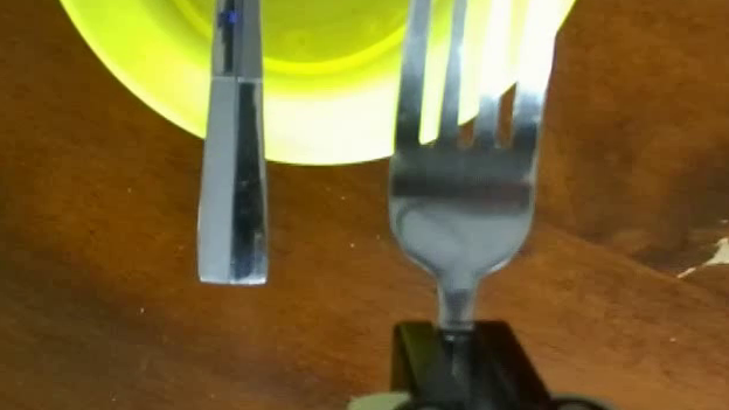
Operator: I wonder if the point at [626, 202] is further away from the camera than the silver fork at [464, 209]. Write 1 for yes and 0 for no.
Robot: 1
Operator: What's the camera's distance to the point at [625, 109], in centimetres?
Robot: 24.9
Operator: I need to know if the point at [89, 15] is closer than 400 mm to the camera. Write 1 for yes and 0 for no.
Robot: 1
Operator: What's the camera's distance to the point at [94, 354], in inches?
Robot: 9.4
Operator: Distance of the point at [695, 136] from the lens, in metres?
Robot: 0.253
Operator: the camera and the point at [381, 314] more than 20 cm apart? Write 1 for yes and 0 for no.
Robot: 1
